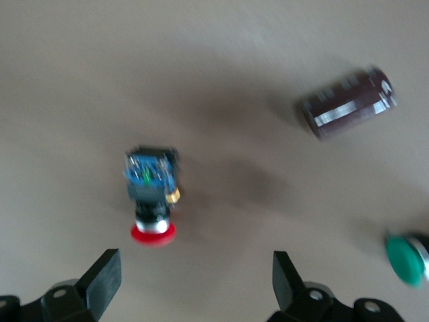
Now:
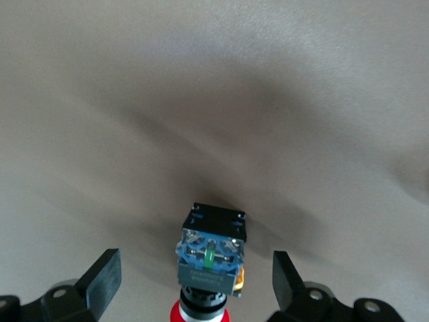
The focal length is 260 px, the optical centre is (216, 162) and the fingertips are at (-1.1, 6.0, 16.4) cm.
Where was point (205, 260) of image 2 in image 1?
[144, 179]
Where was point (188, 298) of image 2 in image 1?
[139, 212]
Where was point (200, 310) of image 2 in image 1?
[148, 218]
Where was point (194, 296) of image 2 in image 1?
[142, 210]
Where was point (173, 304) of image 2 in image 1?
[132, 223]
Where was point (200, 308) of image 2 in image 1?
[148, 218]
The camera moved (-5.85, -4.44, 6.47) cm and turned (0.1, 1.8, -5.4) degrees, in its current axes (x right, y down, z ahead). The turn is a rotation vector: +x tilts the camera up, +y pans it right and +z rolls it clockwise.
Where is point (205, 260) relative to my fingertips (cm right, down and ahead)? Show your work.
Match in image 1: (144, 179)
Lens distortion: small
Corrected for the turn = (144, 179) rotated by (-0.1, -1.8, 5.4) degrees = (134, 172)
Shift in y = 172 − 260 = -88 px
Pixels from centre = 172 − 162 = 10 px
Depth = (focal length × move down − pixels from centre × move ahead) / shift = (260 × (-4.44) − 10 × 6.47) / (-88) = (-1154.4 − 64.7) / (-88) = -1219.1 / (-88) = 13.9 cm
Right of the camera = (x − centre x) × depth / focal length = (205 − 216) × 13.9 / 260 = -0.6 cm
Down from the camera = (y − centre y) × depth / focal length = (260 − 162) × 13.9 / 260 = 5.2 cm
From the fingertips = (right, down, depth) − fingertips = (-0.6, 5.2, 13.9) − (-1.1, 6.0, 16.4) = (0.5, -0.8, -2.5) cm
Between the fingers? maybe
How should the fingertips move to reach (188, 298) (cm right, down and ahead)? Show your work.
Match in image 1: (139, 212)
Lens distortion: small
Corrected for the turn = (139, 212) rotated by (-0.1, -1.8, 5.4) degrees = (126, 205)
Shift in y = 205 − 298 = -93 px
Pixels from centre = 205 − 162 = 43 px
Depth = (focal length × move down − pixels from centre × move ahead) / shift = (260 × (-4.44) − 43 × 6.47) / (-93) = (-1154.4 − 278.21) / (-93) = -1432.61 / (-93) = 15.4 cm
Right of the camera ≈ -1.7 cm
Down from the camera ≈ 8.2 cm
From the fingertips = (right, down, depth) − fingertips = (-1.7, 8.2, 15.4) − (-1.1, 6.0, 16.4) = (-0.6, 2.2, -1.0) cm
Between the fingers? no
